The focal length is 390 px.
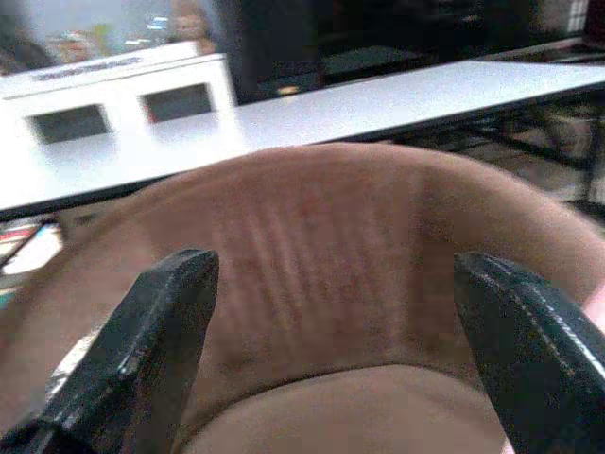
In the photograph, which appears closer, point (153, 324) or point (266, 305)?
point (153, 324)

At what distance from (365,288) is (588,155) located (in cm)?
74.6

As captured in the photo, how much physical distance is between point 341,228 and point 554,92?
1.922 ft

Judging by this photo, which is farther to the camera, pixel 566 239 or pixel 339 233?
pixel 339 233

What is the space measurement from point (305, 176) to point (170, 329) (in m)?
0.58

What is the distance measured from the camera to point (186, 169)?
2.379 feet

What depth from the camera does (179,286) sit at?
0.07m

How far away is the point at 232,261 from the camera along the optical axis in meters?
0.61

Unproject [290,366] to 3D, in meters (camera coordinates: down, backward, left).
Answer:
(0.232, -0.643, 0.023)

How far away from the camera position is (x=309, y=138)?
30.59 inches

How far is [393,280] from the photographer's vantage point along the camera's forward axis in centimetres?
61.1

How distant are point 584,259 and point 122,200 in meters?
0.67

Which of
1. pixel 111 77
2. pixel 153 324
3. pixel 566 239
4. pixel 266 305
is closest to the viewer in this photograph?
pixel 153 324

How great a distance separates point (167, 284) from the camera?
74 millimetres

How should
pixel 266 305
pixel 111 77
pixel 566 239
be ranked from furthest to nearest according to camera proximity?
pixel 111 77 → pixel 266 305 → pixel 566 239

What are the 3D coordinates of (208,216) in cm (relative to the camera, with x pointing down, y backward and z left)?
(-1.7, -61.1, 15.2)

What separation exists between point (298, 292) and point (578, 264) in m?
0.38

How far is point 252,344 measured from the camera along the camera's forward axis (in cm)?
61.8

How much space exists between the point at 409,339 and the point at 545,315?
1.981 feet

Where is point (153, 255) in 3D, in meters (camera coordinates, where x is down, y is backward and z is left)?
(0.043, -0.578, 0.226)

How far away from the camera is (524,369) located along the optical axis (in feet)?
0.23

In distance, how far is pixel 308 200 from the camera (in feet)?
2.06

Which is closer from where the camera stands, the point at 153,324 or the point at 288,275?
the point at 153,324
